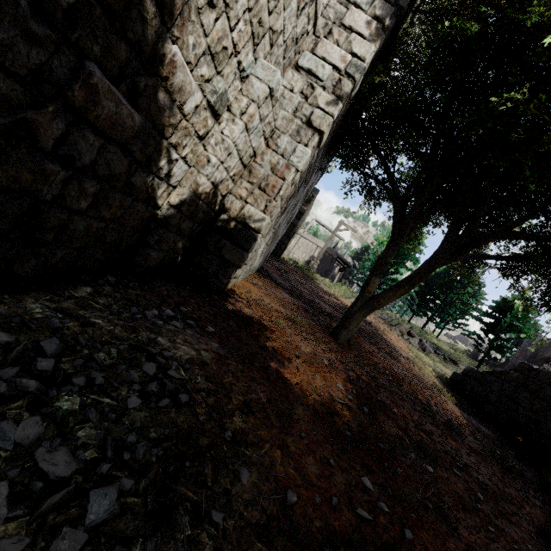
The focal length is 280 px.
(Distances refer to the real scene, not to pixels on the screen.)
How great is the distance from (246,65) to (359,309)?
5.86m

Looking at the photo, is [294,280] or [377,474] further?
[294,280]

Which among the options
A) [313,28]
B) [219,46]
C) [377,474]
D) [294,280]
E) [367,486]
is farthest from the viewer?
[294,280]

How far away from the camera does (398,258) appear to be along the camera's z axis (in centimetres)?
2581

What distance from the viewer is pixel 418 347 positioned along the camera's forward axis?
15.8m

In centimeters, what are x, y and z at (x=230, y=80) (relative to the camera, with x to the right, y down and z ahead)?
(-67, -289, 409)

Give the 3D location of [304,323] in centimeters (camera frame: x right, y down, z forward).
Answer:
(77, 127, 732)

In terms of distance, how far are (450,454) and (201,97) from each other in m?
7.07

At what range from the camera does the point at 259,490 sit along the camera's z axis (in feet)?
7.18

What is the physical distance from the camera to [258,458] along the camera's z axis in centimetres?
248

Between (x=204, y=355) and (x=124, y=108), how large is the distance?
2.73 metres

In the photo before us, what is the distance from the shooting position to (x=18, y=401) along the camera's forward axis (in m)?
1.78

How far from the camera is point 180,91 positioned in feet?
10.6

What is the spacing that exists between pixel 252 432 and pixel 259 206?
428 centimetres

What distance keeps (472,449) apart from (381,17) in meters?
9.22

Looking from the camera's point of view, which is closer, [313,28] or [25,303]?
[25,303]

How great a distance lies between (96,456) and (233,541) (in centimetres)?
102

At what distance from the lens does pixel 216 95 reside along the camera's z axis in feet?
12.6

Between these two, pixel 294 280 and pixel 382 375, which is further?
pixel 294 280

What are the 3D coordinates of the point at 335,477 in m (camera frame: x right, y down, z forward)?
(0.60, 2.03, 2.76)

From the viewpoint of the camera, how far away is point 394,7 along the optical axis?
18.8 feet

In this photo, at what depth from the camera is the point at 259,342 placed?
183 inches

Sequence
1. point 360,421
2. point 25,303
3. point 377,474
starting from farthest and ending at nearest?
1. point 360,421
2. point 377,474
3. point 25,303
